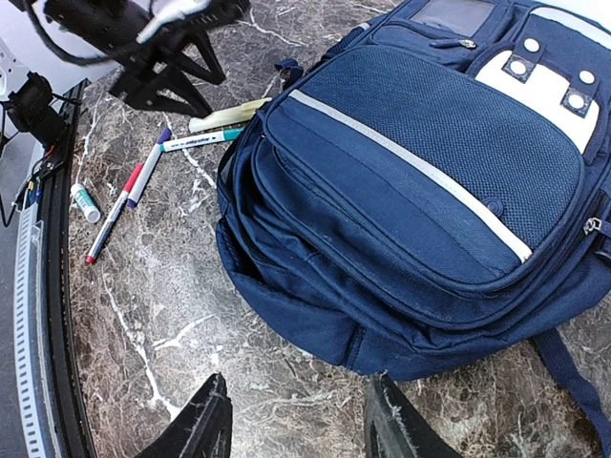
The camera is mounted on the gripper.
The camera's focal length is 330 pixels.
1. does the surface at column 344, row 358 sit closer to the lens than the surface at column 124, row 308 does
yes
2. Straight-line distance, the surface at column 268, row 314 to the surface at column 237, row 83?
35.2cm
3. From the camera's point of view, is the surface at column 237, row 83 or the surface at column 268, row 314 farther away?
the surface at column 237, row 83
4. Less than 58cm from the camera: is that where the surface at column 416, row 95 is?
yes
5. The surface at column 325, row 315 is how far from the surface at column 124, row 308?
22.3cm
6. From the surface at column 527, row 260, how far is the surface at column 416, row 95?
15.1cm
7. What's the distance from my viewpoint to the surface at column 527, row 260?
16.1cm
